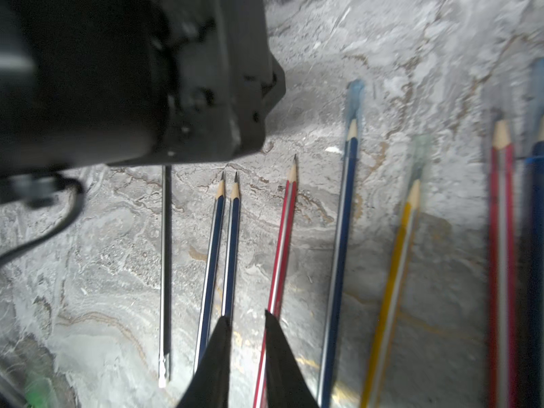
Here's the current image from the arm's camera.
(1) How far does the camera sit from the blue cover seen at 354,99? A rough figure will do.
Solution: 15 centimetres
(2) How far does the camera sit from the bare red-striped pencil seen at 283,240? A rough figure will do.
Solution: 15 centimetres
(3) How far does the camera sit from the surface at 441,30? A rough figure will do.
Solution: 14 centimetres
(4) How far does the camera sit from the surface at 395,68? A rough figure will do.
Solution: 15 centimetres
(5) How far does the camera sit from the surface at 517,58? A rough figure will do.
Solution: 13 centimetres
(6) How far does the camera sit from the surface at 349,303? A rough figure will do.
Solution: 13 centimetres
